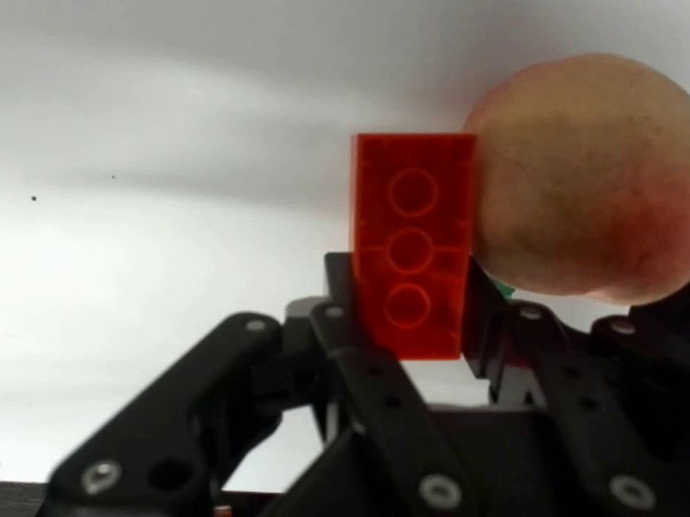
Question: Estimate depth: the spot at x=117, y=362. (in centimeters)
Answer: ~21.1 centimeters

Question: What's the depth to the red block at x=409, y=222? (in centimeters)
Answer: ~14.5 centimeters

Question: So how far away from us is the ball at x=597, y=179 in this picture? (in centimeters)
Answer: ~13.6 centimeters

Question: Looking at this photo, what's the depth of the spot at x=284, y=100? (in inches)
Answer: ~7.3 inches

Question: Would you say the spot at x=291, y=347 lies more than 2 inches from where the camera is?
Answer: yes

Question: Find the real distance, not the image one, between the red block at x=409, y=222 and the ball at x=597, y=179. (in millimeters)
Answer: ~47 millimeters

